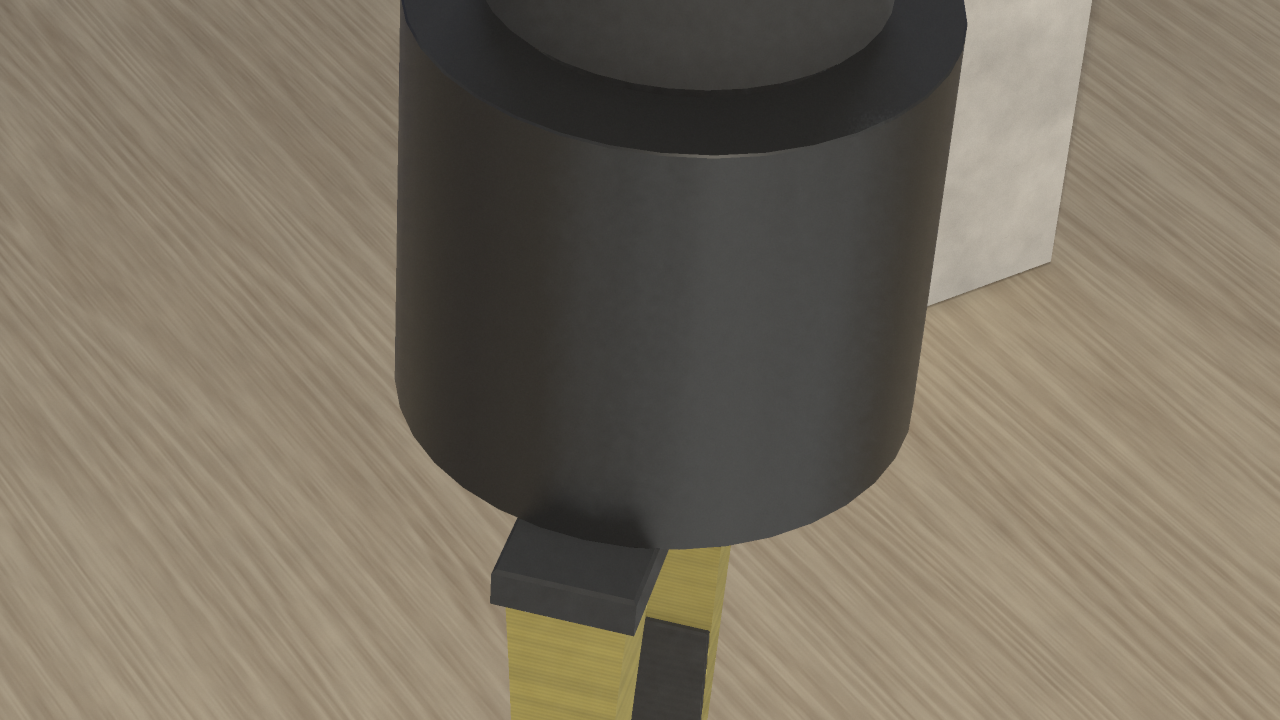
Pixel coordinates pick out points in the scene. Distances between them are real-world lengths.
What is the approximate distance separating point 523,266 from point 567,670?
0.06m

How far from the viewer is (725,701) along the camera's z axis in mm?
1924

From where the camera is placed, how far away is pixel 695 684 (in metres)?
0.50

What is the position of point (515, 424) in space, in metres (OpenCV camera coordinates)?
(-0.015, 0.008, 0.398)

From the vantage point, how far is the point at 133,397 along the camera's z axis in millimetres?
2128

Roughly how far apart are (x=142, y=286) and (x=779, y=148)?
6.212 ft

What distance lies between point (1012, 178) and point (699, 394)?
1.86m

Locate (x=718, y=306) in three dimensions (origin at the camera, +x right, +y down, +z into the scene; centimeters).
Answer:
(0.9, -0.6, 38.0)

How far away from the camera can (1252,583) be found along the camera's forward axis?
203.6 cm

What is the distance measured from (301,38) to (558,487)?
2.13 metres

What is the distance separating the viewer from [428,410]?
41.1 cm

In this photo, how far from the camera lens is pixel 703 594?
491mm

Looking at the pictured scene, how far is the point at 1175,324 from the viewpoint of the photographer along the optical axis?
2254 millimetres

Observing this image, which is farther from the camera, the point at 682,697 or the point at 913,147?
the point at 682,697

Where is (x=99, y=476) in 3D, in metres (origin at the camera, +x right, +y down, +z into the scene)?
(-0.348, 0.075, 2.061)

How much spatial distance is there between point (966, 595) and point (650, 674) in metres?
1.53

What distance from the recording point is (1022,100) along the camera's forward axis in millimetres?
2186

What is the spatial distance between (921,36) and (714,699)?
155.5 cm

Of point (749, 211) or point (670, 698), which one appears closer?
point (749, 211)

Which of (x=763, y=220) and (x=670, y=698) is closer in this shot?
(x=763, y=220)

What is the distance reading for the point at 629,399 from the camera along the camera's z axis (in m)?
0.39
